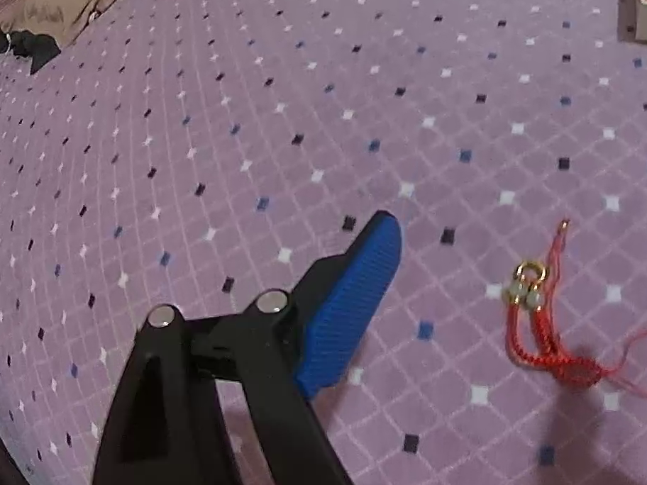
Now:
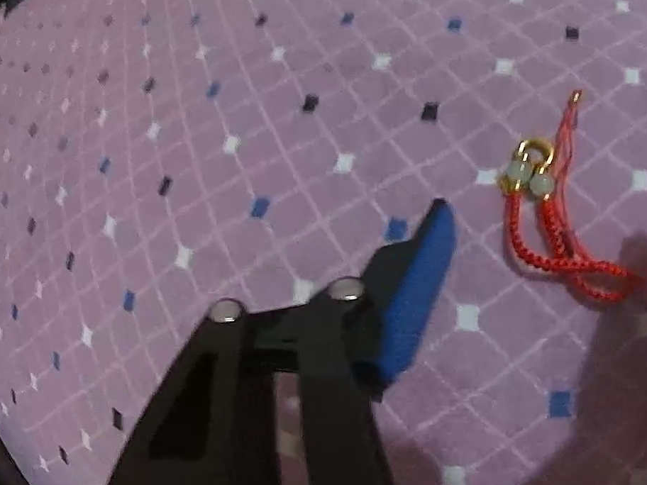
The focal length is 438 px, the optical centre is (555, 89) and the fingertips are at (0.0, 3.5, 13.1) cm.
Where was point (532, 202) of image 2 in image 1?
[527, 312]
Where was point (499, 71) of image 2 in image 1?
[502, 202]
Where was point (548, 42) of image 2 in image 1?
[544, 172]
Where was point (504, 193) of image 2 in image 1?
[507, 305]
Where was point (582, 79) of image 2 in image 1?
[570, 207]
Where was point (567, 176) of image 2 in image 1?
[555, 291]
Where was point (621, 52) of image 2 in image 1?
[605, 180]
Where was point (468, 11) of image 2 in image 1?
[477, 142]
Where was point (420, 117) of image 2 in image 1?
[440, 240]
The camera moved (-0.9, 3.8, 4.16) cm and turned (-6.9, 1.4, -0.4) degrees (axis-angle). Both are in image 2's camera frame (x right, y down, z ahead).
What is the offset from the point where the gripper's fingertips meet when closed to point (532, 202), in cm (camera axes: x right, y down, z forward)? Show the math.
In image 1: (527, 312)
Lens distortion: too large to triangulate
Depth by eye ≈ 14.0 cm
Right of the camera = (x - centre x) · depth / focal length = (532 - 555) · 14.0 / 438 = -0.7 cm
Down from the camera = (y - centre y) · depth / focal length = (202 - 89) · 14.0 / 438 = 3.6 cm
From the fingertips = (right, down, depth) - fingertips = (-0.7, 3.6, 14.0) - (0.0, 3.5, 13.1) = (-0.7, 0.1, 0.9) cm
Between the fingers? maybe
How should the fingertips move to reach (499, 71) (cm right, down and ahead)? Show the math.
In image 1: (502, 202)
Lens distortion: small
Corrected for the turn = (502, 202) rotated by (6.9, -1.4, 0.4) degrees = (492, 147)
Disparity in y = 147 - 71 = 76 px
Pixels from centre = 147 - 89 = 58 px
Depth = (focal length · move down - pixels from centre · move ahead) / disparity = (438 · 3.8 - 58 · 4.16) / 76 = (1664.4 - 241.28) / 76 = 1423.12 / 76 = 18.7 cm
Right of the camera = (x - centre x) · depth / focal length = (499 - 555) · 18.7 / 438 = -2.4 cm
Down from the camera = (y - centre y) · depth / focal length = (71 - 89) · 18.7 / 438 = -0.8 cm
From the fingertips = (right, down, depth) - fingertips = (-2.4, -0.8, 18.7) - (0.0, 3.5, 13.1) = (-2.4, -4.3, 5.6) cm
Between the fingers? no
